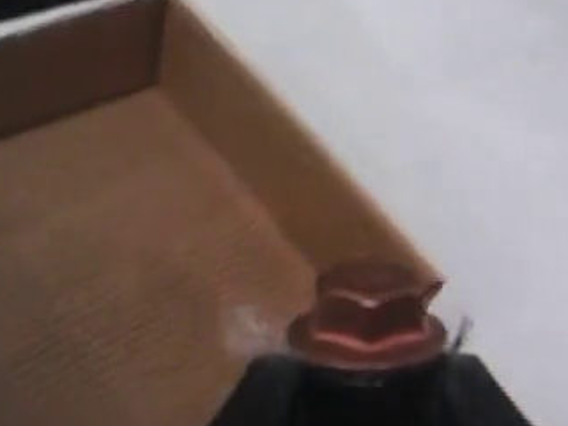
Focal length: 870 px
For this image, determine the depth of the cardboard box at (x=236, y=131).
Approximately 370 mm.
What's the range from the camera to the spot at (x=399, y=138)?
Approximately 405 mm.
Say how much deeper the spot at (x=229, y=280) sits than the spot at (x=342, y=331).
Approximately 233 mm.
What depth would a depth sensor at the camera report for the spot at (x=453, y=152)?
Approximately 407 mm.
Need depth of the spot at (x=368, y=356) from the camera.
Approximately 102 mm.
